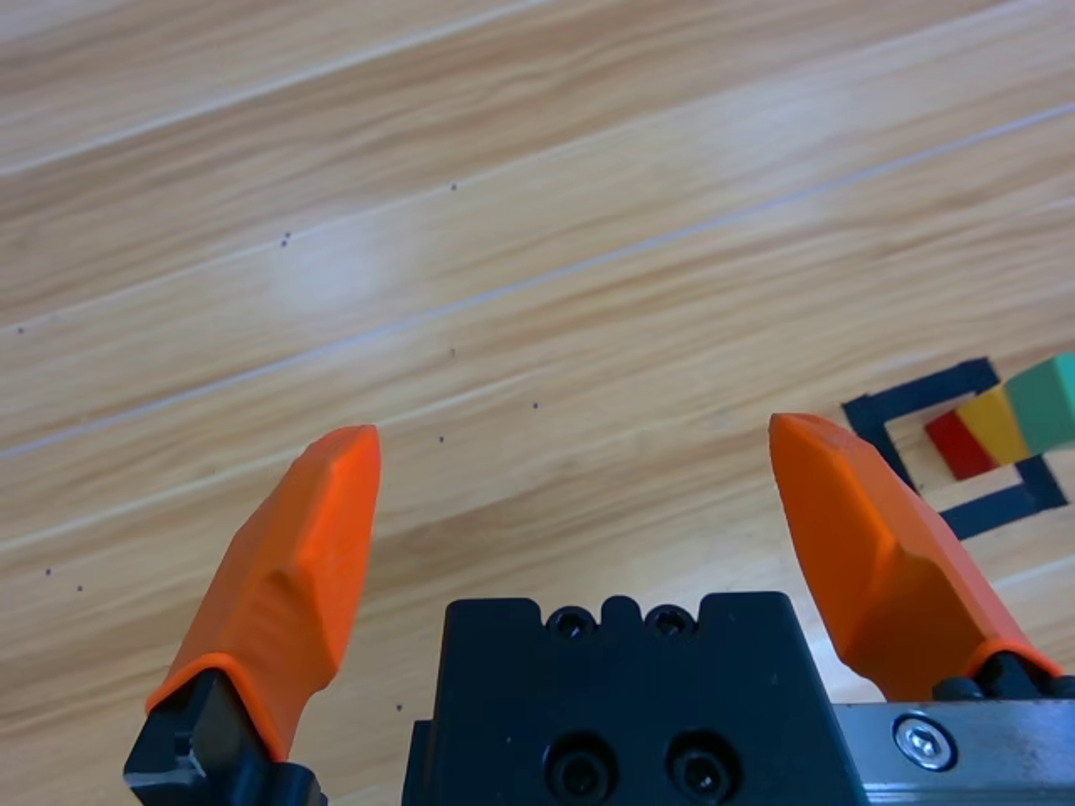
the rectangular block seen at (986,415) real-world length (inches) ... 1.6
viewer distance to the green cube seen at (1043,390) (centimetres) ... 31.5
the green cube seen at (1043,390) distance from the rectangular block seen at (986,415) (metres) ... 0.045
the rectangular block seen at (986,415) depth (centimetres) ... 35.9
